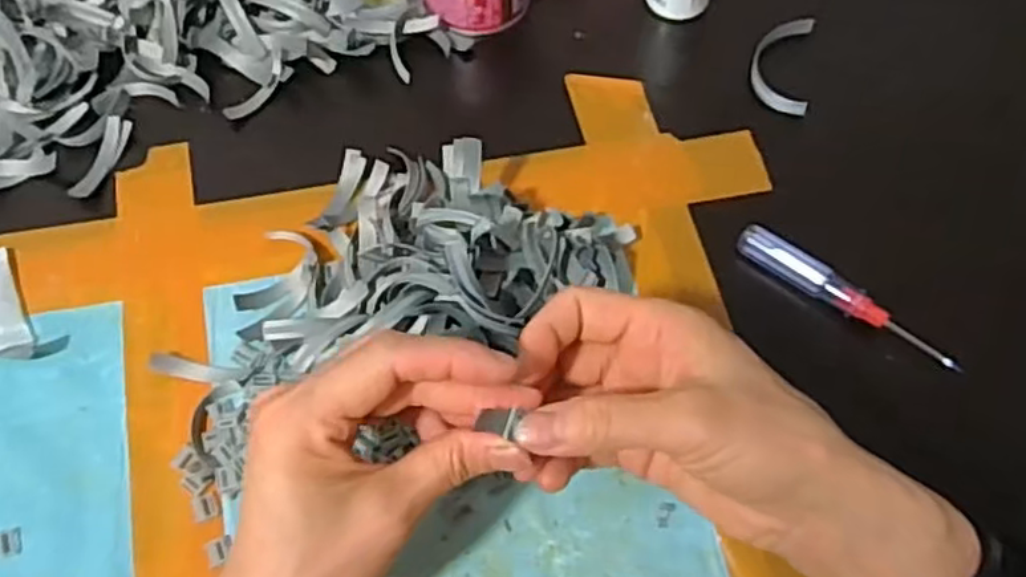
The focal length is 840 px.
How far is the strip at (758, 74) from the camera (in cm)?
48.5
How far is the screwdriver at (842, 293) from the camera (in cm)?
42.4
